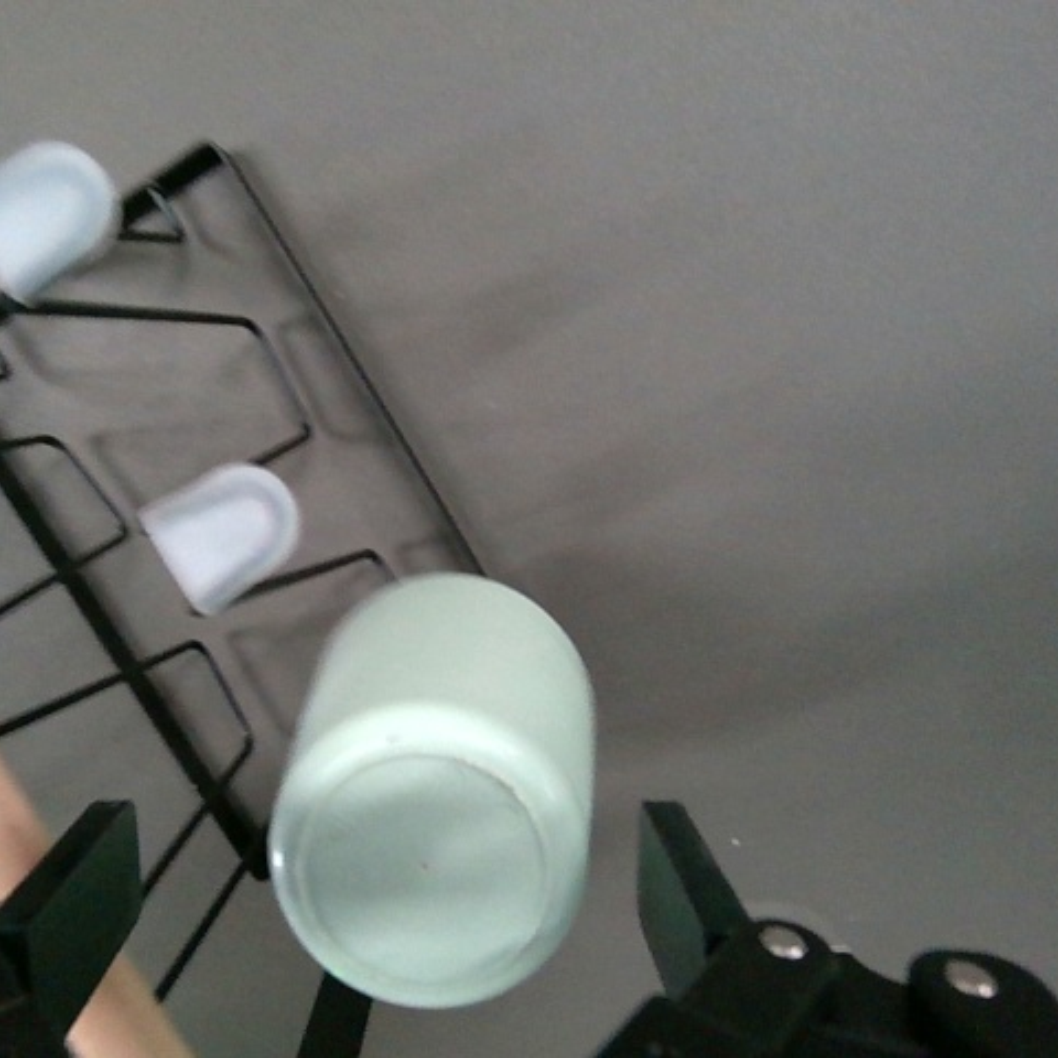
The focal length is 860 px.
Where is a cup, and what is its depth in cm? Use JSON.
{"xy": [433, 794], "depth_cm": 14.7}
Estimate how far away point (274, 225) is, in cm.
28.5
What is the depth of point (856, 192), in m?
0.27
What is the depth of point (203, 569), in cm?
14.6
